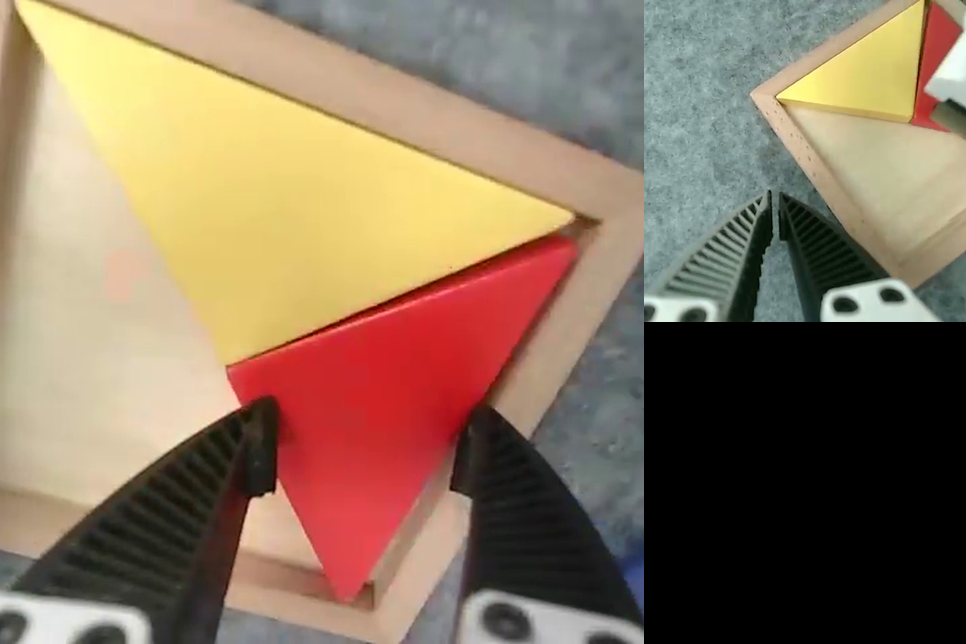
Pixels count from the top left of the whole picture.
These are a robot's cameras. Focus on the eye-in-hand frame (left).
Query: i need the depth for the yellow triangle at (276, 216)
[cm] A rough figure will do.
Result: Approximately 11cm.
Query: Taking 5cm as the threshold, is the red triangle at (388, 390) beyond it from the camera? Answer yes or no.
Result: Yes.
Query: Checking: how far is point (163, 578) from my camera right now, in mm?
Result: It's about 78mm away.
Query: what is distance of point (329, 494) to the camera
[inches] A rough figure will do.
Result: About 5in from the camera.
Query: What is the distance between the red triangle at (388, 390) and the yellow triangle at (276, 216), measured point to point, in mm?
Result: It's about 42mm.
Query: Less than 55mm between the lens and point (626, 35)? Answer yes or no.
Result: No.
